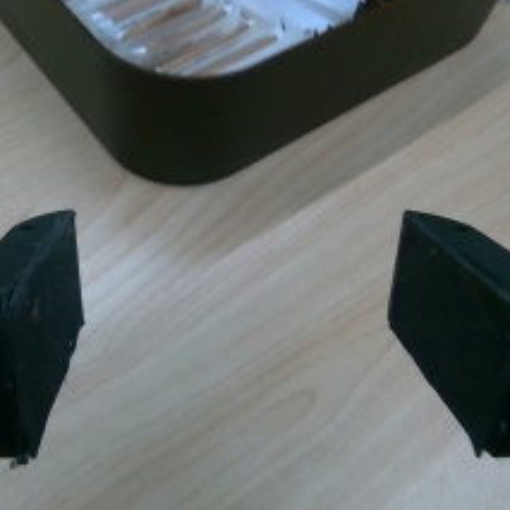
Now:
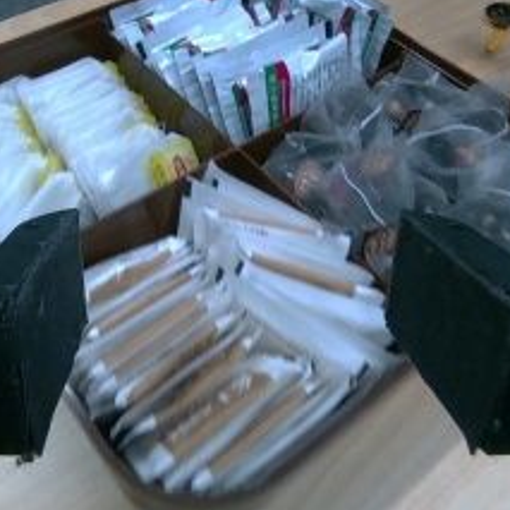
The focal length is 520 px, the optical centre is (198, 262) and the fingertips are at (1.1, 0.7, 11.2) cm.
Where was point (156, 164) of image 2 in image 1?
out of view
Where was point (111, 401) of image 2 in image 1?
[108, 36]
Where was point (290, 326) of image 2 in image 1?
[265, 0]
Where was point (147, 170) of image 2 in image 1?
out of view
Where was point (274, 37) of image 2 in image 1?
out of view
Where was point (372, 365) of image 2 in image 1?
[333, 26]
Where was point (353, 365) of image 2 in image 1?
[318, 25]
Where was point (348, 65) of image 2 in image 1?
out of view
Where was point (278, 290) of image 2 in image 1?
out of view
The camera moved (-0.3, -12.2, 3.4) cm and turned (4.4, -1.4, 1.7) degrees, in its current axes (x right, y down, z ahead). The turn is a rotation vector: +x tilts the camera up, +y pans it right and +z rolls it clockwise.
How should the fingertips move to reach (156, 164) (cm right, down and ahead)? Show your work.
In image 1: out of view, so can't triangulate
Depth: about 26.9 cm
Right of the camera = (x - centre x) * depth / focal length = (156 - 198) * 26.9 / 520 = -2.2 cm
Down from the camera = (y - centre y) * depth / focal length = (164 - 262) * 26.9 / 520 = -5.1 cm
From the fingertips = (right, down, depth) - fingertips = (-2.2, -5.1, 26.9) - (1.1, 0.7, 11.2) = (-3.3, -5.8, 15.7) cm
If I closed now, would that point be between the fingertips? no
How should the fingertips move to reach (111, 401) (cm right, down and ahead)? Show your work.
In image 1: (108, 36)
Lens distortion: small
Without the rotation = (108, 36) rotated by (-4.4, 1.4, -1.7) degrees = (118, 85)
Shift in y = 85 - 401 = -316 px
Pixels from centre = 85 - 262 = -177 px
Depth = (focal length * move down - pixels from centre * move ahead) / shift = (520 * (-12.2) - (-177) * 3.4) / (-316) = (-6344 - (-601.8)) / (-316) = -5742.2 / (-316) = 18.2 cm
Right of the camera = (x - centre x) * depth / focal length = (111 - 198) * 18.2 / 520 = -3.0 cm
Down from the camera = (y - centre y) * depth / focal length = (401 - 262) * 18.2 / 520 = 4.9 cm
From the fingertips = (right, down, depth) - fingertips = (-3.0, 4.9, 18.2) - (1.1, 0.7, 11.2) = (-4.1, 4.2, 7.0) cm
If I closed now, would that point be between the fingertips? no
